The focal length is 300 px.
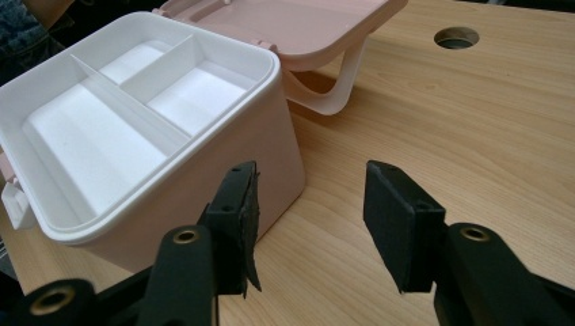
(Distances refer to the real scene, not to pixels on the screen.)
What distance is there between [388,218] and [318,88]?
0.990 feet

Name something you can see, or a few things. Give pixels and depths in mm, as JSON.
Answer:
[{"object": "box wall", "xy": [262, 154], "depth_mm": 201}]

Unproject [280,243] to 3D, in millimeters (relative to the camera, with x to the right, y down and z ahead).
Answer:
(-6, 68, 249)

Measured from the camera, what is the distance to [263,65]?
201 millimetres

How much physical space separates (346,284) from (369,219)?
14.3 cm

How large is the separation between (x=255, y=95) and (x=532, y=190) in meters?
0.229

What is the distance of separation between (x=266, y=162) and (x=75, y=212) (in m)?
0.121

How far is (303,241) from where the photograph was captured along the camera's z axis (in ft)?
0.809

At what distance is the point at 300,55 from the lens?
0.200 m

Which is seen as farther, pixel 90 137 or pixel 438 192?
pixel 438 192

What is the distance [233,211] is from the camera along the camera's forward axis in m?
0.072

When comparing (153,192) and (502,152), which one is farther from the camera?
(502,152)

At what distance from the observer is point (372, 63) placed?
37.2 centimetres

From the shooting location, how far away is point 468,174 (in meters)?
0.251

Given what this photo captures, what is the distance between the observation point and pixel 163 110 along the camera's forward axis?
0.733 feet

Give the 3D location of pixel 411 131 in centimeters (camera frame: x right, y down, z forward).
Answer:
(12.4, -3.1, 29.3)

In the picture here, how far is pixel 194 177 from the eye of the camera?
0.163 m

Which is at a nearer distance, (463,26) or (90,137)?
(90,137)
